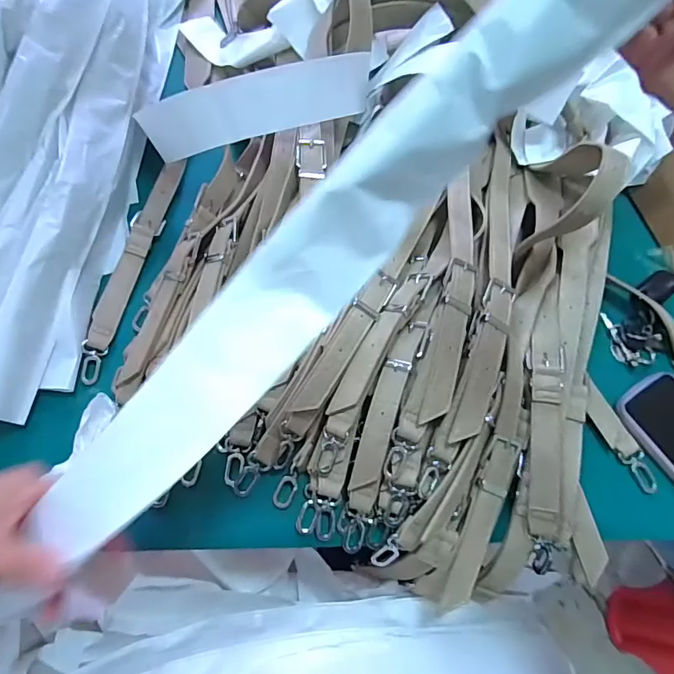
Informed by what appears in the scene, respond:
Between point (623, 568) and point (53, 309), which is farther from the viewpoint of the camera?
point (623, 568)

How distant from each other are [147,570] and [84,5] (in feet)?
2.02

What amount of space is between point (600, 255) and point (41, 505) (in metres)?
0.57

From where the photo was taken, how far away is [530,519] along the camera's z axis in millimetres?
420

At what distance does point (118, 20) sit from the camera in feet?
1.67

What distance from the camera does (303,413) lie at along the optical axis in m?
0.41

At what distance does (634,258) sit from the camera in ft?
2.02

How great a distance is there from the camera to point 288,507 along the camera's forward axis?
16.16 inches

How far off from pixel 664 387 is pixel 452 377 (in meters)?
0.28

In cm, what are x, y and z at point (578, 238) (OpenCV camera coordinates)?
(26.5, -11.0, 53.7)

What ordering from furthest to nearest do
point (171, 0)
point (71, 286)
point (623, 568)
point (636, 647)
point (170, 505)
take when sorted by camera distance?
point (623, 568) > point (636, 647) > point (171, 0) > point (71, 286) > point (170, 505)

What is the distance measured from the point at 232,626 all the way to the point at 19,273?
0.39m

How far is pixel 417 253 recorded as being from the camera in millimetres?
503

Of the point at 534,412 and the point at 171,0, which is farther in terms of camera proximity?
the point at 171,0

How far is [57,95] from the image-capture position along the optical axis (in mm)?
443

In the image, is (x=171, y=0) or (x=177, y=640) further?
(x=171, y=0)

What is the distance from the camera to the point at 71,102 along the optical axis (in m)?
0.46

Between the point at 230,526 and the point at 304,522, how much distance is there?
6.8 centimetres

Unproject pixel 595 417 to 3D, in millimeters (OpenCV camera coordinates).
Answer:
(252, 79, 480)

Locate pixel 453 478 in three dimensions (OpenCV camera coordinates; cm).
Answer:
(9.6, 12.1, 40.1)

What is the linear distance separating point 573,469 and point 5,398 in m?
0.53

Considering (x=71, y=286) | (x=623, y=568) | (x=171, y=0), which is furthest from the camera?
(x=623, y=568)

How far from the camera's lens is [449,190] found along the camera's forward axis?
51.2 centimetres
